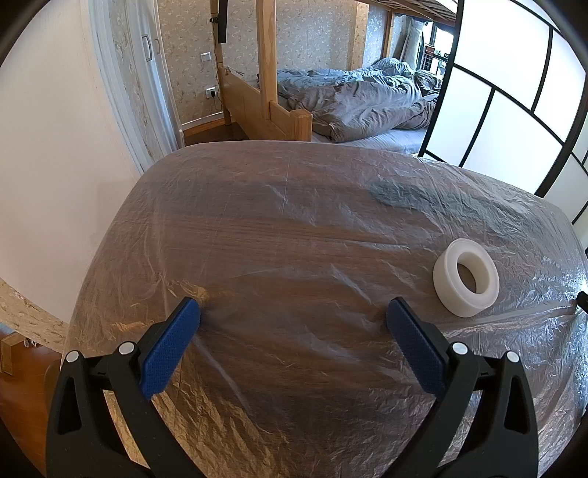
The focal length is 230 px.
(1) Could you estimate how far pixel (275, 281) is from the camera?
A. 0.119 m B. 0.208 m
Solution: A
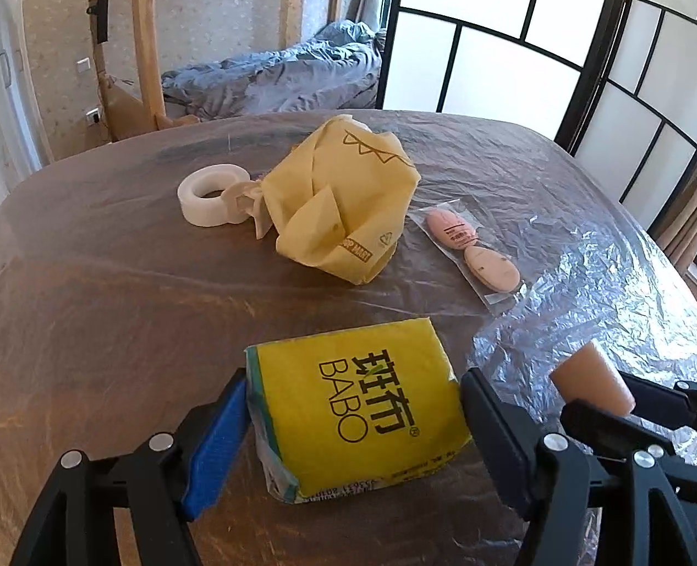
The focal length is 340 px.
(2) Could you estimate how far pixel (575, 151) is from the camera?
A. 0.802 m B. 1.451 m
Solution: B
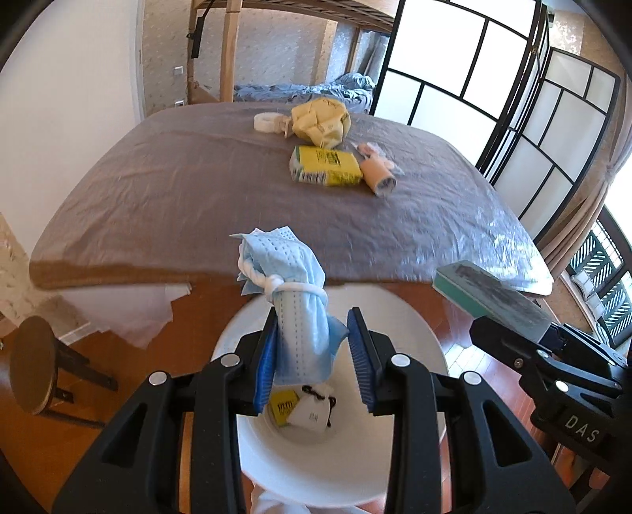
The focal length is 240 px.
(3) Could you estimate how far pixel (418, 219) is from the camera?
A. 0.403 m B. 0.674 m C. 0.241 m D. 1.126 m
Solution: C
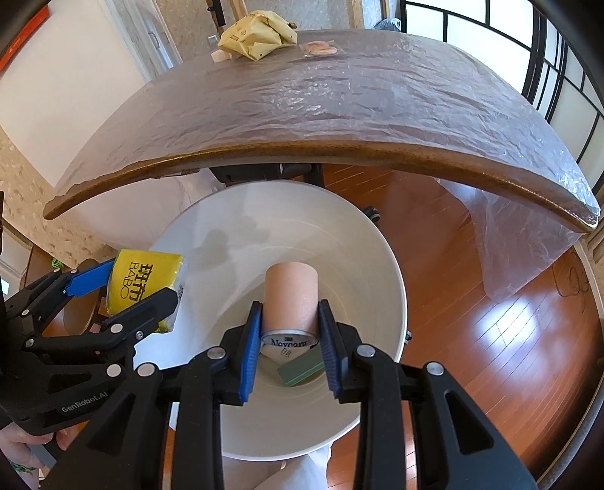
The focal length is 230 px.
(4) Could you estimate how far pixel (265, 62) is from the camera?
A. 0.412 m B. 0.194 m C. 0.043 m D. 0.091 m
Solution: B
